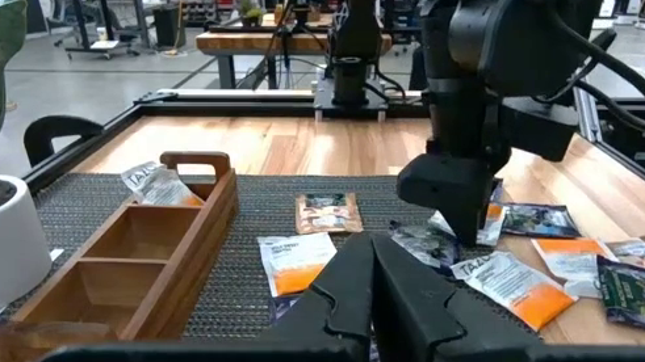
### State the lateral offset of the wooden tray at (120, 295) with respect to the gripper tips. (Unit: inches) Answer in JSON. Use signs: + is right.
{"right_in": -6.6}

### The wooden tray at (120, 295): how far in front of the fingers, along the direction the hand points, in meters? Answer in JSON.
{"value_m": 0.163}

